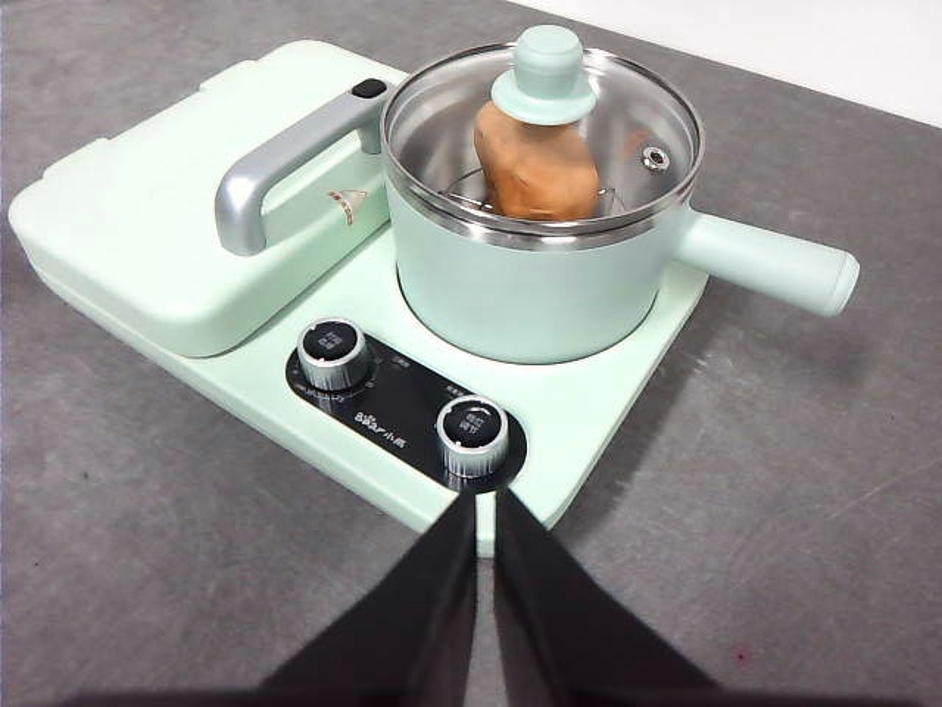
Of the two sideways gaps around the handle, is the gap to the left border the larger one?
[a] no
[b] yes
[b]
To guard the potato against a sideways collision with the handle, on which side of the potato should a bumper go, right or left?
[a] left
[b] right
[b]
